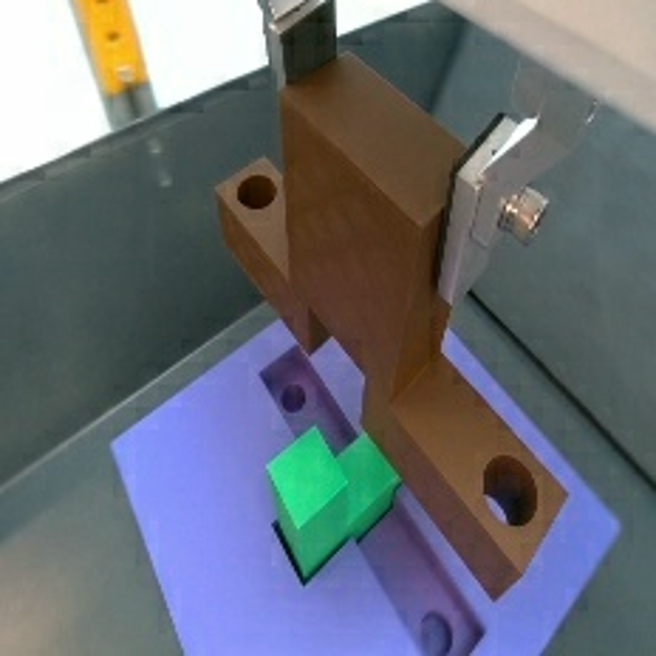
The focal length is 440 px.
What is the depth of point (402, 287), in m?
0.129
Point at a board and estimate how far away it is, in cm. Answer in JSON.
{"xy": [199, 510], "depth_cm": 26.3}
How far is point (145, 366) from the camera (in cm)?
36.2
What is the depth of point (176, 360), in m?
0.379
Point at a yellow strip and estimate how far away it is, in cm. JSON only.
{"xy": [103, 12], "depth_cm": 30.4}
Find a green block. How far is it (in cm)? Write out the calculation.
Pixel: (320, 484)
Endpoints: (286, 452), (334, 548)
Span in the image = √((334 - 286)² + (548 - 452)²) = 107 px
Real span ≈ 5.7 cm
Distance = focal length · real span / span in the image = 440 · 5.7 / 107 = 23.4 cm
